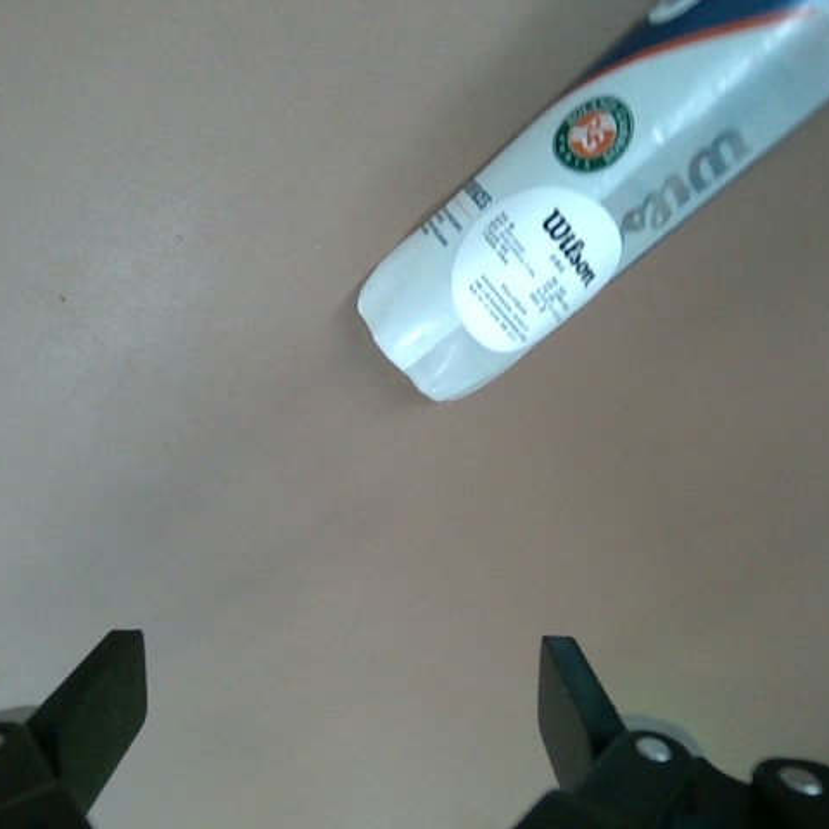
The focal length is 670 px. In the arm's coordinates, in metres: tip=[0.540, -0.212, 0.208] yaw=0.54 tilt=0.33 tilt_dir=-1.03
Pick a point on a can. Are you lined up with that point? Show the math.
Can: at (588, 227)
Going straight down, the gripper lands at: (364, 372)
Gap right in the image ≈ 0.092 m
Gap up in the image ≈ 0.085 m
Image right, in the arm's axes = (cos(yaw), sin(yaw)) = (cos(0.54), sin(0.54)) = (0.858, 0.514)
Image up, in the arm's axes = (-sin(yaw), cos(yaw)) = (-0.514, 0.858)
Move = gap right * image right + gap up * image up = 0.092 * (0.858, 0.514) + 0.085 * (-0.514, 0.858) = (0.035, 0.120) m
Goal = tip + move = (0.540, -0.212) + (0.035, 0.120) = (0.575, -0.092) m
Length of the move = sqrt(0.035^2 + 0.120^2) = 0.125 m
Lined up (within 0.02 m)? 0.125 >= 0.02, so no
